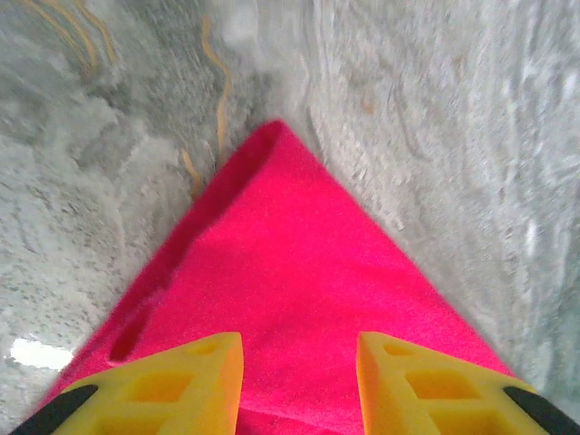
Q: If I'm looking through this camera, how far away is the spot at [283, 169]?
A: 5.8 in.
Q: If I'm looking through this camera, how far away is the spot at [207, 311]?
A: 5.9 in.
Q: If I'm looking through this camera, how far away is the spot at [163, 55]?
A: 4.6 in.
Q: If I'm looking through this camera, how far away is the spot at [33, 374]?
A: 4.8 in.
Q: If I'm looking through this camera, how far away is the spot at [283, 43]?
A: 5.3 in.
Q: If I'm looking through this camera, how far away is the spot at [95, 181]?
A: 4.6 in.
